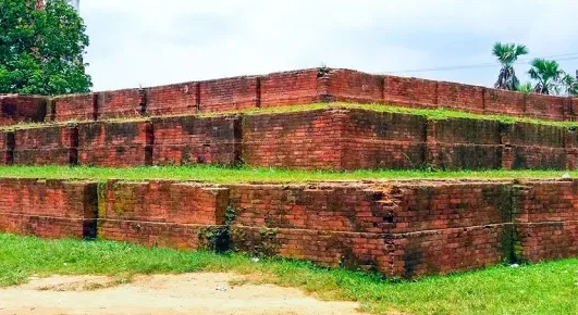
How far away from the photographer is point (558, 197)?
8879 mm

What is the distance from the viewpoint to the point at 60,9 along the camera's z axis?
2810cm

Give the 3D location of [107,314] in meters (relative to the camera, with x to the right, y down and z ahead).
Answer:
(-1.50, 1.30, 5.99)

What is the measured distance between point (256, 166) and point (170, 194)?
5.71 feet

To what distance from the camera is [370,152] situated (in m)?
9.57

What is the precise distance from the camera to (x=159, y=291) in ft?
23.0

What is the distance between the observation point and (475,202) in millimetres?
7870

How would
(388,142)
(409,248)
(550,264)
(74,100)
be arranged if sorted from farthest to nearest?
1. (74,100)
2. (388,142)
3. (550,264)
4. (409,248)

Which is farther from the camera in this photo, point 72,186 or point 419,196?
point 72,186

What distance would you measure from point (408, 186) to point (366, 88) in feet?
14.2

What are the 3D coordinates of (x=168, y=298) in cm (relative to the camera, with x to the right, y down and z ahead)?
(-112, 131, 671)

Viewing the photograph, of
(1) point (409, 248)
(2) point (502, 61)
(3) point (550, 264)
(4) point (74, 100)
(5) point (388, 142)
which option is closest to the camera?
(1) point (409, 248)

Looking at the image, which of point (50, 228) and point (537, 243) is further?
point (50, 228)

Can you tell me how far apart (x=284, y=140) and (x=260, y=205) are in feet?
6.68

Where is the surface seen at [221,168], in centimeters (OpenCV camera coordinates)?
(-101, 17, 1080)

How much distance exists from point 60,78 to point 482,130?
18.2 meters

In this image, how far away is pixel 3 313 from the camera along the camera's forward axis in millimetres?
6174

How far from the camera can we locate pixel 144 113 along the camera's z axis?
13962mm

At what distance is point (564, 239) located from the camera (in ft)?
29.1

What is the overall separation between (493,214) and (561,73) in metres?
29.3

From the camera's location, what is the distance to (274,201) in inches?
315

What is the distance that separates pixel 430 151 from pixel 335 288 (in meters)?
4.19

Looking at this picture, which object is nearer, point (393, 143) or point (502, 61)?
point (393, 143)
